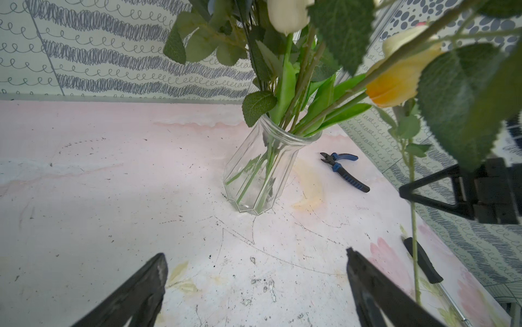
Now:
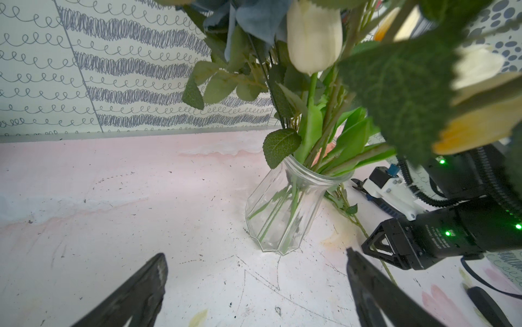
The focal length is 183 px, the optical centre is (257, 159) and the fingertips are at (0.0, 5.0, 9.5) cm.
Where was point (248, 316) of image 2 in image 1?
[226, 265]
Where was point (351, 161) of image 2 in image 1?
[318, 117]
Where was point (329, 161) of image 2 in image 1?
[301, 124]
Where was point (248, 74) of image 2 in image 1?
[229, 34]
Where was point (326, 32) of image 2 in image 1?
out of view
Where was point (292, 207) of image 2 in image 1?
[266, 169]
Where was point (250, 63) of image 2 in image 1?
[232, 22]
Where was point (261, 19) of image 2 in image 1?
out of view
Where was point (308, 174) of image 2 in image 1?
[283, 134]
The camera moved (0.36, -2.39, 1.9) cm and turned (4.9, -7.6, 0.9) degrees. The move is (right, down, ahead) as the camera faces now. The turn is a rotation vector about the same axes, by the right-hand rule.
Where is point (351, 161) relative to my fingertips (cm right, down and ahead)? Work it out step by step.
In image 1: (318, 117)
Lens distortion: small, but non-square pixels can throw off triangulation
Depth by eye ≈ 14.8 cm
Right of the camera = (x − centre x) × depth ÷ focal length = (351 − 257) × 14.8 ÷ 183 = 7.6 cm
Down from the camera = (y − centre y) × depth ÷ focal length = (161 − 159) × 14.8 ÷ 183 = 0.2 cm
From the fingertips = (right, down, depth) − fingertips = (7.6, 0.2, 14.8) − (0.0, 5.0, 9.5) = (7.6, -4.8, 5.3) cm
Is that point where the fingertips would close? no
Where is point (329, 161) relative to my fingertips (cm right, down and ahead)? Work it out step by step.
In image 1: (301, 124)
Lens distortion: small, but non-square pixels can throw off triangulation
Depth by eye ≈ 18.3 cm
Right of the camera = (x − centre x) × depth ÷ focal length = (329 − 257) × 18.3 ÷ 183 = 7.2 cm
Down from the camera = (y − centre y) × depth ÷ focal length = (161 − 159) × 18.3 ÷ 183 = 0.2 cm
From the fingertips = (right, down, depth) − fingertips = (7.2, 0.2, 18.3) − (0.0, 5.0, 9.5) = (7.2, -4.8, 8.8) cm
Is that point where the fingertips would close? no
